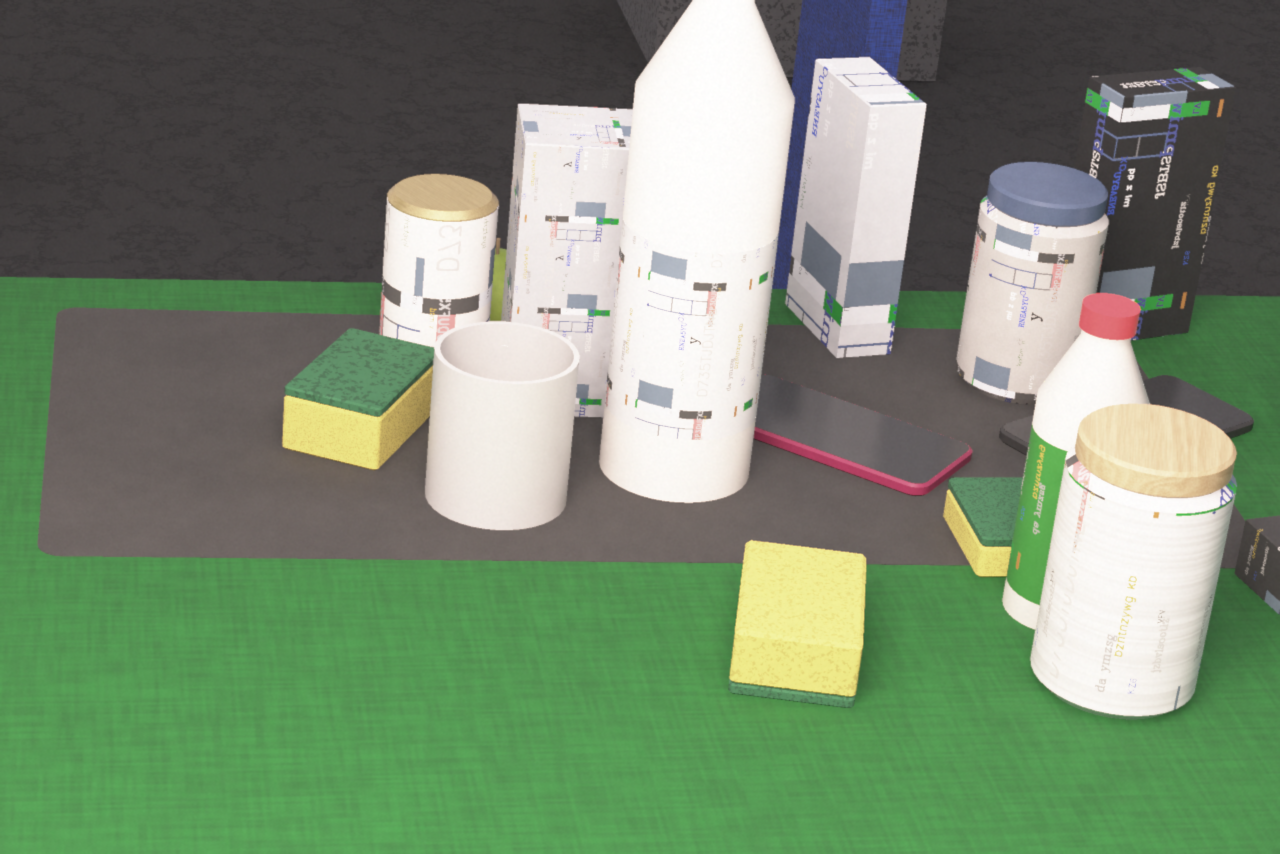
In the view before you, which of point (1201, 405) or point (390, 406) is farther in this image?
point (1201, 405)

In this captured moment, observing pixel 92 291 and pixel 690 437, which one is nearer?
pixel 690 437

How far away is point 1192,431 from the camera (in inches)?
57.92

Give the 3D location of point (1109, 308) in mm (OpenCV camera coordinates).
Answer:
(243, -61, 1506)

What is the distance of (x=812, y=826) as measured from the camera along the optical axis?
54.26 inches

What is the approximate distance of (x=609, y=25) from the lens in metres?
4.632

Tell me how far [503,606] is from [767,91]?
31.2 centimetres

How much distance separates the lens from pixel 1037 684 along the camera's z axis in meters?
1.515

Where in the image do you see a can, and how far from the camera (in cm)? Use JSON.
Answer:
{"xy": [437, 257], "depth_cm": 170.5}

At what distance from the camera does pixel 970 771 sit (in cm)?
143.4

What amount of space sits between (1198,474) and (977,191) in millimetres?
2727

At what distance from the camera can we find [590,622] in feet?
5.020

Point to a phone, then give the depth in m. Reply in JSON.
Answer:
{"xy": [855, 438], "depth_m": 1.736}

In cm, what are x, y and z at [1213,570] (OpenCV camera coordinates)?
(28.9, 7.2, 146.6)

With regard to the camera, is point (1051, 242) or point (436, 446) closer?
point (436, 446)

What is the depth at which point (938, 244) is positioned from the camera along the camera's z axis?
12.909ft

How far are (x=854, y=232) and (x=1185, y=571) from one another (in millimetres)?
437

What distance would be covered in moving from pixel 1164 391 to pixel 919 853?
55.8cm

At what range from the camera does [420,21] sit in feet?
14.975
